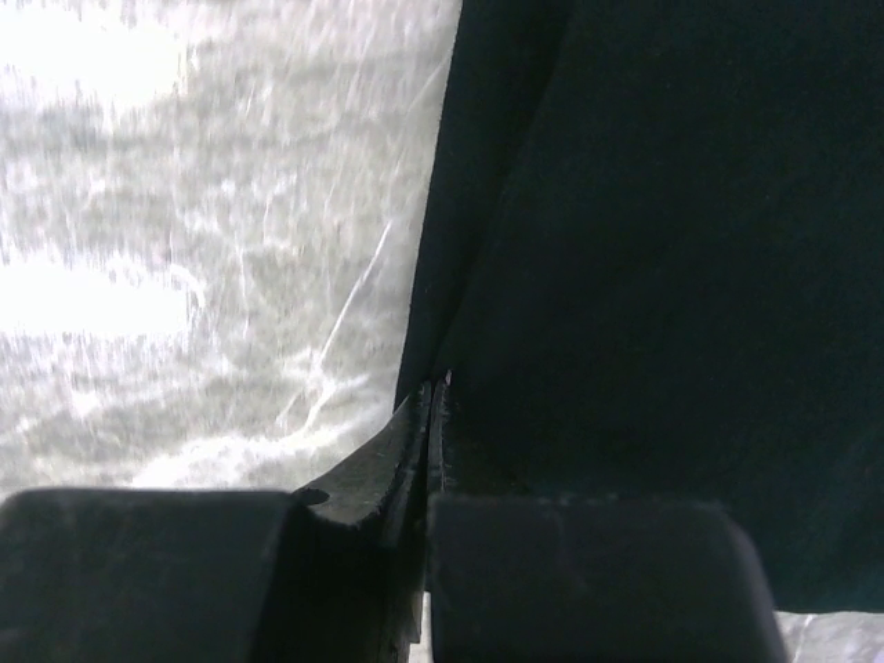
Q1. Where does the black cloth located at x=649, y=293 sit laterally compared with the fingertips (inches)? No need to be exact. Say it as you would aloud.
A1. Right: two inches.

Q2. For this image, determine the depth of the black cloth. Measure in inches. No need to be exact. Say it as you would aloud.
A2. Six inches.

